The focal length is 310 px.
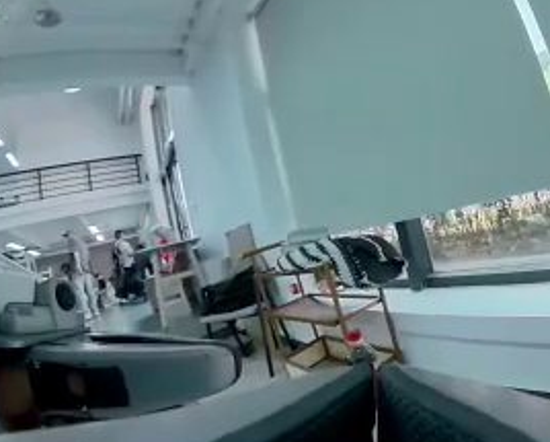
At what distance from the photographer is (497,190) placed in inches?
35.83

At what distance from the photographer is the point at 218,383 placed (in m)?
0.162

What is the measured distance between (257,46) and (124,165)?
19.244ft

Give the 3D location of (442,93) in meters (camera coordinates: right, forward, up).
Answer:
(0.634, 1.040, 0.516)

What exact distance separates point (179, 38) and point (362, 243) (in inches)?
113.42

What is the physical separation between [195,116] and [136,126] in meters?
4.906

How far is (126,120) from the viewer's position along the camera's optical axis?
23.427 ft

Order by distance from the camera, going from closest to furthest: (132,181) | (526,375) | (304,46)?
(526,375) < (304,46) < (132,181)

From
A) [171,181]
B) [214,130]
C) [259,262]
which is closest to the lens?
[259,262]

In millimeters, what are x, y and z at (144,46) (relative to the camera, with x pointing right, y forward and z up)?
(-1381, 2930, 1688)

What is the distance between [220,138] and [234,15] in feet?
3.341

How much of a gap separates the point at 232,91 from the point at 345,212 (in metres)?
1.350

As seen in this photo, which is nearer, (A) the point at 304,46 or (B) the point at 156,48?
(A) the point at 304,46

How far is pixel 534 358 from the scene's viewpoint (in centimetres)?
69.3

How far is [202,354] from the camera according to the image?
6.23 inches

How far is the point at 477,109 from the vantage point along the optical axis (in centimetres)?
92.4

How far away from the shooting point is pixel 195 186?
12.175 feet

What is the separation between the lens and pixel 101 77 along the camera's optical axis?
2860mm

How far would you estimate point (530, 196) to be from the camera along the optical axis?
0.917 metres

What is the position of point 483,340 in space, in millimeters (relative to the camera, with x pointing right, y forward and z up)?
(684, 855, -425)

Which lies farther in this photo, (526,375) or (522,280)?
(522,280)

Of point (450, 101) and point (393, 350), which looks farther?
point (393, 350)

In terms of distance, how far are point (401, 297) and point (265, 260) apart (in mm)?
1165
